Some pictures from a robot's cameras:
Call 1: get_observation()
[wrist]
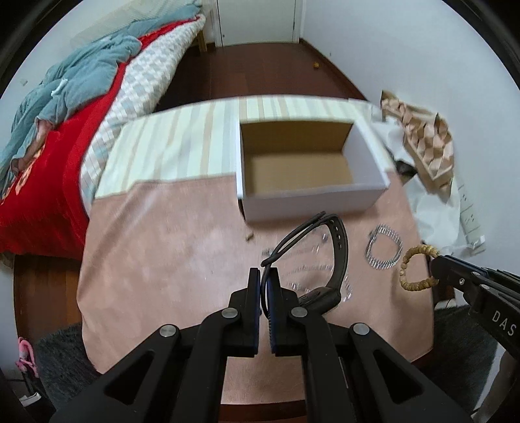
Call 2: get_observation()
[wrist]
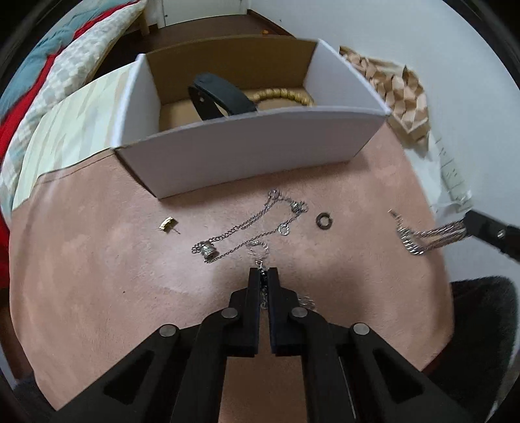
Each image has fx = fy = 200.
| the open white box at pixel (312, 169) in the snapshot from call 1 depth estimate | 29 cm. |
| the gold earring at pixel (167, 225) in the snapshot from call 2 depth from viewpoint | 14 cm. |
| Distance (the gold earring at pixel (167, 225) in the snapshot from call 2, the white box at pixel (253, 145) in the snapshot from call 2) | 8 cm. |
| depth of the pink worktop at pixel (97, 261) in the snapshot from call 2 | 12 cm. |
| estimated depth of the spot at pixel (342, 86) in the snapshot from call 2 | 14 cm. |
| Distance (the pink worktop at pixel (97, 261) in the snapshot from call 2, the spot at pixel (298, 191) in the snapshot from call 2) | 18 cm. |
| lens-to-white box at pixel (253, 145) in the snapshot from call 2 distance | 12 cm. |
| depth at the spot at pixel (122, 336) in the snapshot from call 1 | 19 cm. |
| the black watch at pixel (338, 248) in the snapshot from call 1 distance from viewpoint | 12 cm. |
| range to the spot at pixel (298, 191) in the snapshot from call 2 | 16 cm. |
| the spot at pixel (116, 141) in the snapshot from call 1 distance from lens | 33 cm. |
